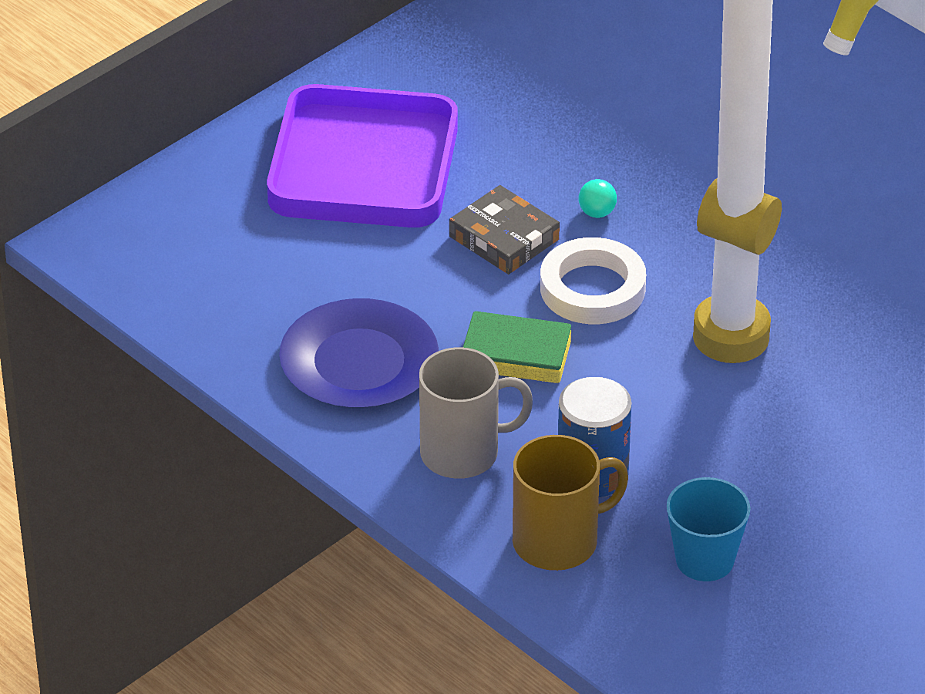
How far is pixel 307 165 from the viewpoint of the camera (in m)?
4.130

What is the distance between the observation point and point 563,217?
4068mm

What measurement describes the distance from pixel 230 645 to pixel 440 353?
1.068 meters

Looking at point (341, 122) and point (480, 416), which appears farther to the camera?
point (341, 122)

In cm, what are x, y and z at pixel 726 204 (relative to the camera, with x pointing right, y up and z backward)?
(27.3, 14.7, -376.5)

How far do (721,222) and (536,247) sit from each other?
30.1cm

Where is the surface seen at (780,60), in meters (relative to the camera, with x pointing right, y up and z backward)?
(0.374, 0.336, -4.274)

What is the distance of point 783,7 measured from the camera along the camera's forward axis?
4348 millimetres

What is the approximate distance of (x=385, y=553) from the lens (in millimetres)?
4826

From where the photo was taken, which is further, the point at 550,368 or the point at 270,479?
the point at 270,479

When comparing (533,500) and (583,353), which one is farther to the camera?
(583,353)

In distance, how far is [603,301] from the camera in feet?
12.896

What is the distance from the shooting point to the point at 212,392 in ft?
12.673

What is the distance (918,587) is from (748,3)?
612 millimetres

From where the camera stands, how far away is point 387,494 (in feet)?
12.306

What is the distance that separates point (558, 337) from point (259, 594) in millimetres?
1014

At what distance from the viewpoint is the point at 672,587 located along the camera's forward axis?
365.5cm
